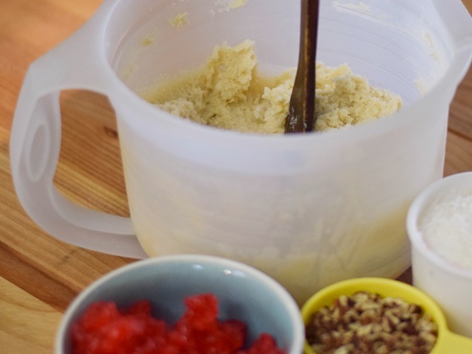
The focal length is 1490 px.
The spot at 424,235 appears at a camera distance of 71.4 cm.
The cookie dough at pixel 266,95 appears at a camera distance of 81.9 cm.
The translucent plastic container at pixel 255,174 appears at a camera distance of 68.9 cm.
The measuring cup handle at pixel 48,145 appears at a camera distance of 74.5 cm.
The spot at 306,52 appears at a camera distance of 74.4 cm.
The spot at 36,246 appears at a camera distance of 78.5 cm.
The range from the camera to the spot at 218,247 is 72.5 cm.
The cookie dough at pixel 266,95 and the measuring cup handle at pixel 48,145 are 13.2 cm apart.
